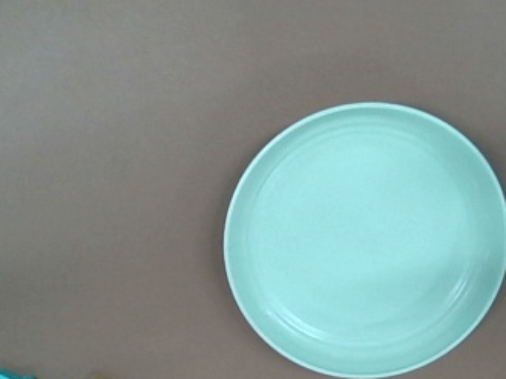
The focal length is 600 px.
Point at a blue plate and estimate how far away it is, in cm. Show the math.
Pixel: (367, 223)
Opposite edges: (366, 103), (366, 376)
Span in pixels = 376 - 103 = 273 px
True span ≈ 19.8 cm
Depth = focal length * true span / span in pixels = 600 * 19.8 / 273 = 43.5 cm
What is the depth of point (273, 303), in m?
0.440
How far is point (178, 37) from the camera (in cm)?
39.3
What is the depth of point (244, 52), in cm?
39.5
